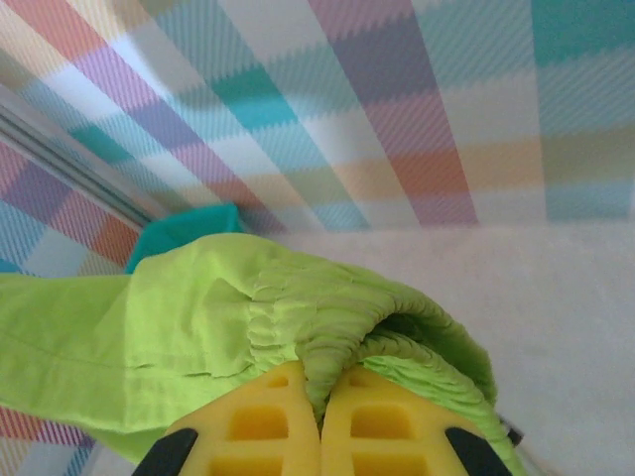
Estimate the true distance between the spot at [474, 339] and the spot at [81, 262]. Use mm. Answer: roughly 731 millimeters
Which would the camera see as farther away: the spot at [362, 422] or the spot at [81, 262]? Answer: the spot at [81, 262]
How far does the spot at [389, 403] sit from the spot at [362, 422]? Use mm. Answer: roughly 6 millimeters
